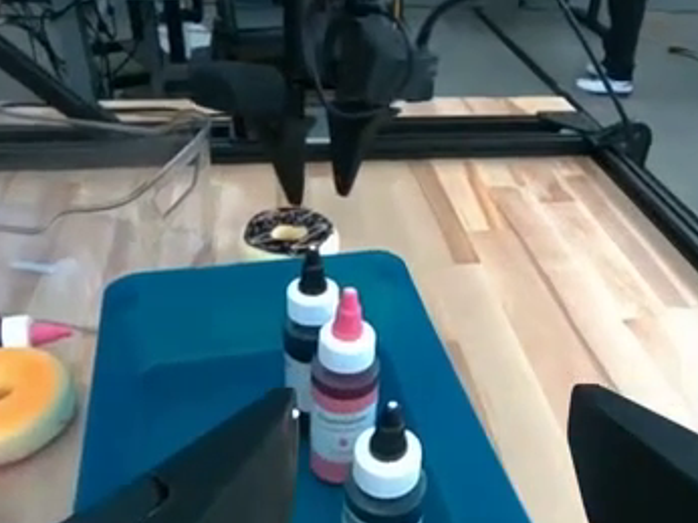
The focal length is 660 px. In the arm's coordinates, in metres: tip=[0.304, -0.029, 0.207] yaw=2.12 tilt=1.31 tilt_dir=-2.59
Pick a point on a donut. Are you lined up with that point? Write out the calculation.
Donut: at (289, 233)
Going straight down, the gripper lands: below the picture
Gap right in the picture ≈ -0.089 m
Gap up in the picture ≈ 0.387 m
Picture right, in the arm's axes = (cos(yaw), sin(yaw)) = (cos(2.12), sin(2.12)) = (-0.522, 0.853)
Picture up, in the arm's axes = (-sin(yaw), cos(yaw)) = (-0.853, -0.522)
Move = gap right · picture right + gap up · picture up = -0.089 · (-0.522, 0.853) + 0.387 · (-0.853, -0.522) = (-0.284, -0.278) m
Target = tip + move = (0.304, -0.029) + (-0.284, -0.278) = (0.020, -0.307) m
Length of the move = √((-0.284)² + (-0.278)²) = 0.397 m
Lined up (within 0.02 m)? 0.397 ≥ 0.02, so no
